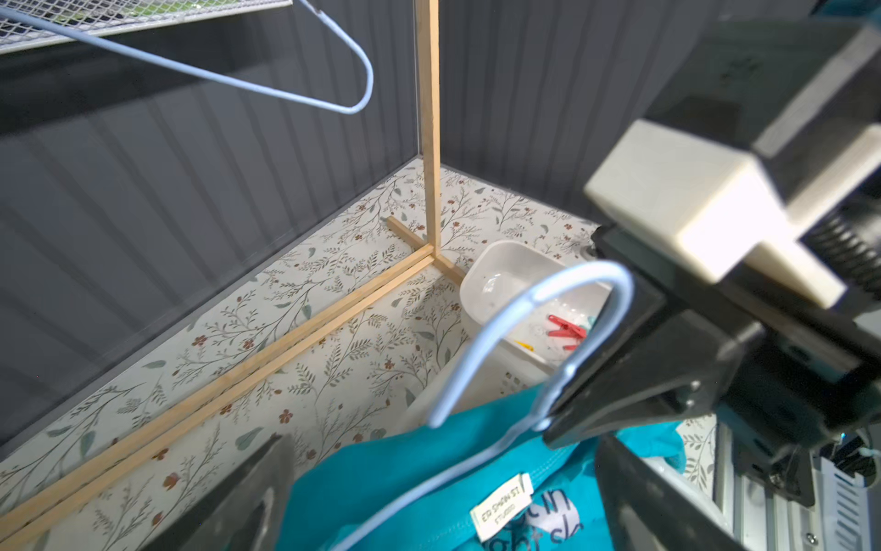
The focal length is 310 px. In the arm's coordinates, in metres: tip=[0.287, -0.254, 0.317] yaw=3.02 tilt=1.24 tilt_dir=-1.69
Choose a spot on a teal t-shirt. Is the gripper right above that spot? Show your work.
Teal t-shirt: pixel (438, 531)
Going straight down, the gripper lands at: (441, 518)
Error right in the image ≈ -0.001 m
Error up in the image ≈ -0.005 m
Image right, in the arm's axes = (cos(yaw), sin(yaw)) = (cos(3.02), sin(3.02)) = (-0.993, 0.121)
Image up, in the arm's axes = (-sin(yaw), cos(yaw)) = (-0.121, -0.993)
Move = error right × image right + error up × image up = -0.001 × (-0.993, 0.121) + (-0.005) × (-0.121, -0.993) = (0.002, 0.005) m
Target = tip + move = (0.287, -0.254) + (0.002, 0.005) = (0.289, -0.249) m
Length of the move = √(0.002² + 0.005²) = 0.005 m
Lined up (within 0.02 m)? 0.005 < 0.02, so yes
